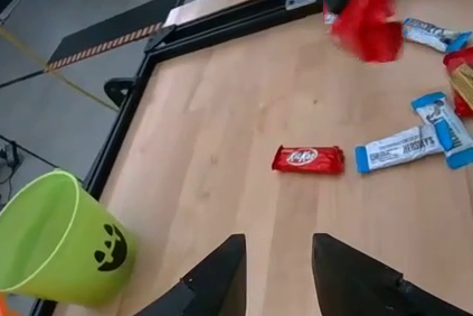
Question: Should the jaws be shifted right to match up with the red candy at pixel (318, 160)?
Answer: yes

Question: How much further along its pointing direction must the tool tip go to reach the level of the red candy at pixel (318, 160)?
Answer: about 0.292 m

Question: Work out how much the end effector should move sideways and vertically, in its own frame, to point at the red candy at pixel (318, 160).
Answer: right by 0.069 m / down by 0.048 m

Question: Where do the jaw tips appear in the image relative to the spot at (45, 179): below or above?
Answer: below

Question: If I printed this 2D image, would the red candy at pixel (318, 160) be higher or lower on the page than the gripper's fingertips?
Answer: higher

